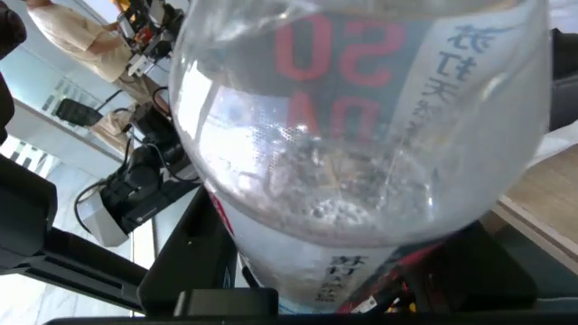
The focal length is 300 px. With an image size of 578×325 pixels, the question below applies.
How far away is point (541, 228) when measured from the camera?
0.37 metres

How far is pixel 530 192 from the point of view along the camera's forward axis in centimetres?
40.1

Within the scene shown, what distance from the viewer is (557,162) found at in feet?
1.30

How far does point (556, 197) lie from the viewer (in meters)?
0.38

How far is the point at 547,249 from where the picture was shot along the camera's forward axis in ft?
1.18

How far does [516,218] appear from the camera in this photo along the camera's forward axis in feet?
1.30
